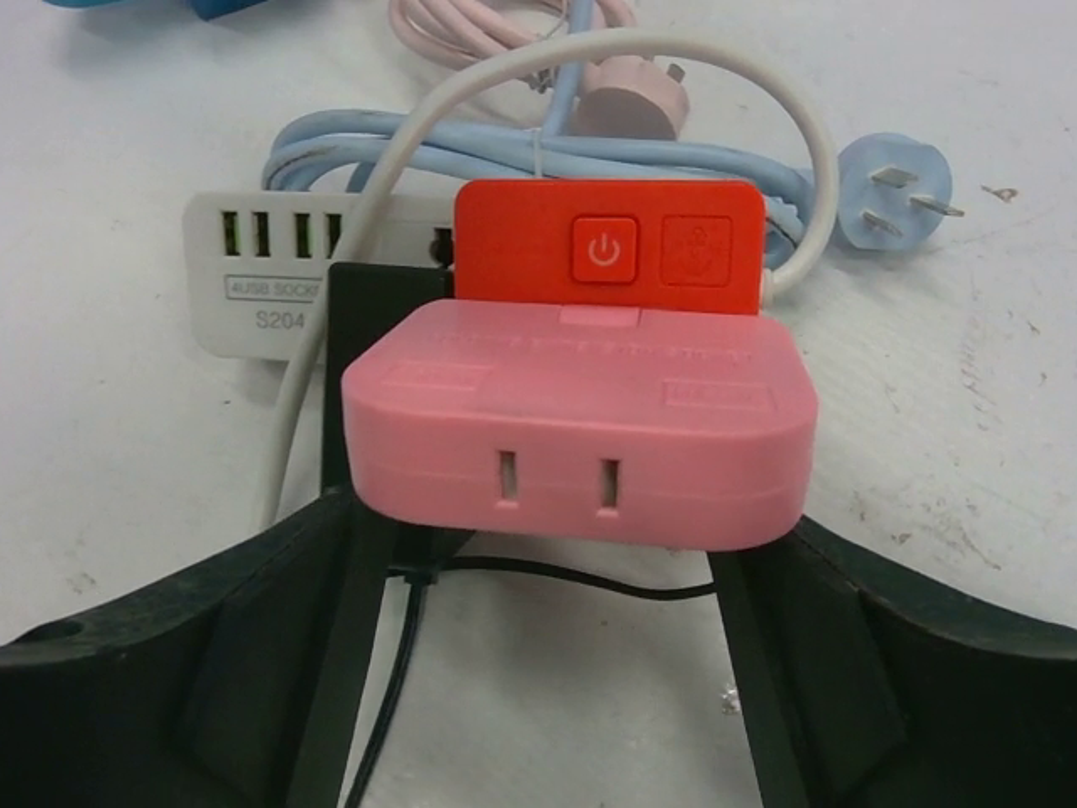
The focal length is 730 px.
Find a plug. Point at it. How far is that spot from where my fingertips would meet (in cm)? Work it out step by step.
Where the fingertips would meet: at (546, 492), depth: about 14.9 cm
Plug: at (633, 105), depth: about 24.2 cm
Forward = object depth - fingertip depth = 24.2 - 14.9 = 9.3 cm
Right of the fingertips: about 2.7 cm
Down from the fingertips: about -11.7 cm
Total distance = sqrt(forward^2 + right^2 + down^2) = sqrt(9.3^2 + 2.7^2 + (-11.7)^2) = 15.2 cm
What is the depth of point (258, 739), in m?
0.086
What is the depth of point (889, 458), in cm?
21.5
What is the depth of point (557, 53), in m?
0.194
